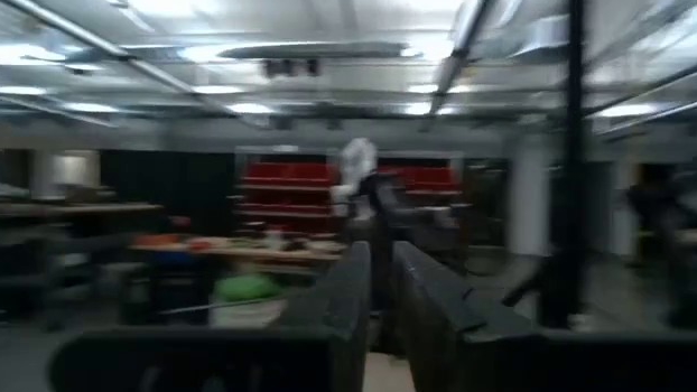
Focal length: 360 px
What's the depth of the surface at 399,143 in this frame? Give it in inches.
~201.7 in

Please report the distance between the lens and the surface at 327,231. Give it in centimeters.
~406.5 cm

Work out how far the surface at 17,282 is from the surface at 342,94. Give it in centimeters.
~383.5 cm

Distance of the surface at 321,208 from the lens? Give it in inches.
~161.9 in

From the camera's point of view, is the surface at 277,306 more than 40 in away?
no

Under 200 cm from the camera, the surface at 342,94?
no

